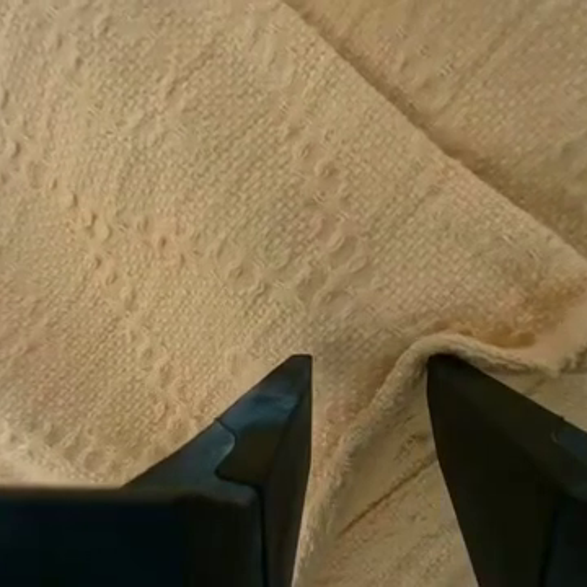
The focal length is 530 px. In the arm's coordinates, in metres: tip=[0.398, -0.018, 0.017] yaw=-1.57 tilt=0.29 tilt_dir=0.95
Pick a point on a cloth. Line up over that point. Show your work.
Cloth: pixel (168, 193)
Where the gripper would land: (381, 376)
Gap right in the image ≈ -0.048 m
Gap up in the image ≈ 0.039 m
Image right, in the arm's axes = (cos(yaw), sin(yaw)) = (cos(-1.57), sin(-1.57)) = (0.001, -1.000)
Image up, in the arm's axes = (-sin(yaw), cos(yaw)) = (1.000, 0.001)
Move = gap right · image right + gap up · image up = -0.048 · (0.001, -1.000) + 0.039 · (1.000, 0.001) = (0.039, 0.048) m
Goal = tip + move = (0.398, -0.018) + (0.039, 0.048) = (0.437, 0.030) m
Distance to move = √(0.039² + 0.048²) = 0.062 m
Already lined up (within 0.02 m)? 0.062 ≥ 0.02, so no
